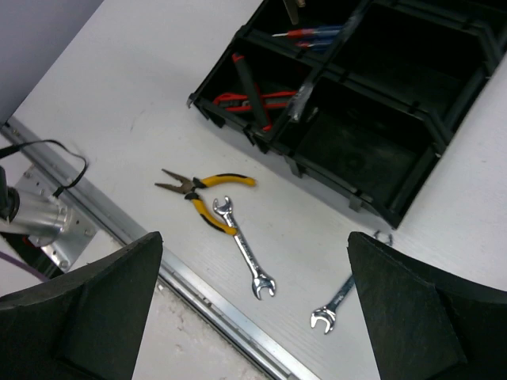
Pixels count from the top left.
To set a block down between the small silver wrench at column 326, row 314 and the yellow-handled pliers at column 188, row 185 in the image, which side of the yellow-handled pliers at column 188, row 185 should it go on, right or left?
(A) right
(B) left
A
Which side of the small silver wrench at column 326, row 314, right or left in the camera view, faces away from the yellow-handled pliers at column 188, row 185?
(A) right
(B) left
A
